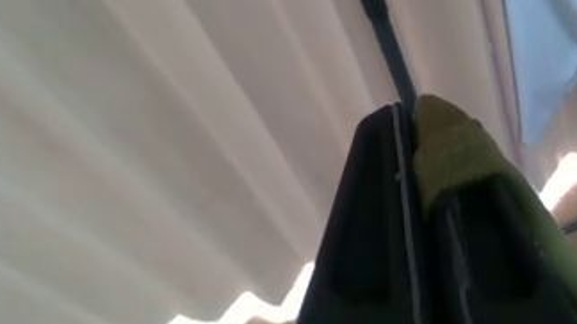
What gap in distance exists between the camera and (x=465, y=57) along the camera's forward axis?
946 mm

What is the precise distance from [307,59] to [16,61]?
16.95 inches

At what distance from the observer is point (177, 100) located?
1007 millimetres

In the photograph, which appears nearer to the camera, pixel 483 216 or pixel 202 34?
pixel 483 216

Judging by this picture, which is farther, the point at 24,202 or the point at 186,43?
the point at 24,202

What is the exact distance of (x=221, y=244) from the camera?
1.270 metres

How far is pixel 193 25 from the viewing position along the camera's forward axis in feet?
2.701

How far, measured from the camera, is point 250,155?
1078 mm

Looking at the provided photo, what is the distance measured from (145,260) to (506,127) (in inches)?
30.76

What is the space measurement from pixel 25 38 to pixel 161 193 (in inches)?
15.00

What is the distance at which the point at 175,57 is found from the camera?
0.912m

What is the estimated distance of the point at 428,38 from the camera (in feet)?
3.124

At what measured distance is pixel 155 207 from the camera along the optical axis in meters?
1.136

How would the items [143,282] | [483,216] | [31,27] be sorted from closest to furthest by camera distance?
[483,216]
[31,27]
[143,282]

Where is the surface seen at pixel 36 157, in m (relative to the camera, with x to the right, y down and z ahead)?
(-0.402, -0.009, 0.999)

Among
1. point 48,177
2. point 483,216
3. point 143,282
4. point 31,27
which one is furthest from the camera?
point 143,282

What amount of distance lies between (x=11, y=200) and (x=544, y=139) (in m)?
0.997

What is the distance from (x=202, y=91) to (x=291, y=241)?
473mm

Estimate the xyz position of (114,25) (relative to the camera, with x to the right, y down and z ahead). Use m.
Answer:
(-0.249, -0.201, 0.881)

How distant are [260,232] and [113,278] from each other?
320mm

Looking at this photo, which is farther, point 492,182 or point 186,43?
point 186,43

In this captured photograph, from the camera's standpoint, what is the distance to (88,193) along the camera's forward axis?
1079mm

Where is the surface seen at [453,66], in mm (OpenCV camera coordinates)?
(288, -168, 976)
